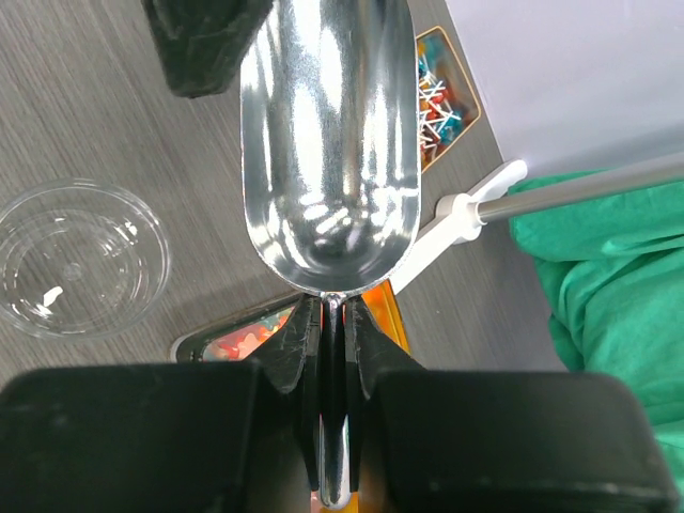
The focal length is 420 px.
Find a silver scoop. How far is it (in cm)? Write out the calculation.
Location: (328, 75)
Edge pixels: (260, 255), (407, 250)
Size in pixels = √((407 - 260)² + (255 - 250)²) = 147 px
Real size ≈ 4.9 cm
Depth = focal length × real size / size in pixels = 420 × 4.9 / 147 = 14.0 cm
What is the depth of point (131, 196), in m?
0.28
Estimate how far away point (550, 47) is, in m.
0.52
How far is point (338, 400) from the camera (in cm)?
11.2
